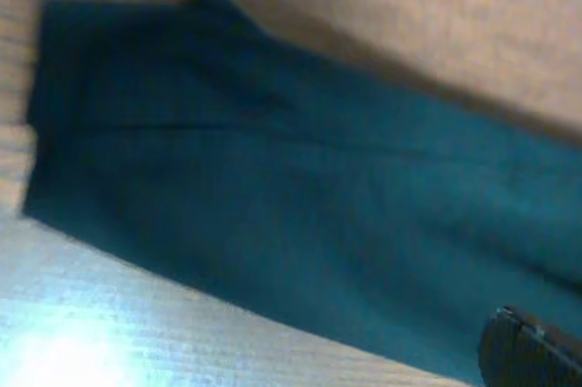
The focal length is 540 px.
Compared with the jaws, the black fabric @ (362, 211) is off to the right.
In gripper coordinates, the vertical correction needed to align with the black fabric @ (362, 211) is 55 millimetres down.
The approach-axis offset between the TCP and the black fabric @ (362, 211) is 125 millimetres.
